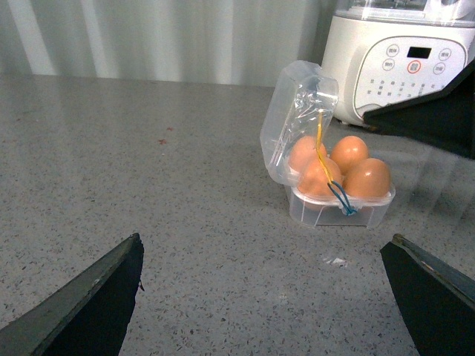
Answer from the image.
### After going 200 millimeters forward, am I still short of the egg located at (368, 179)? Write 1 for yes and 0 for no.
0

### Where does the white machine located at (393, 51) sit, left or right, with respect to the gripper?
right

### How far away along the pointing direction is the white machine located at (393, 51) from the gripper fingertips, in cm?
37.5 centimeters

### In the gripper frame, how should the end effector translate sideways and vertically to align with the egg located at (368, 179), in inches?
right by 4.2 inches, then down by 2.3 inches

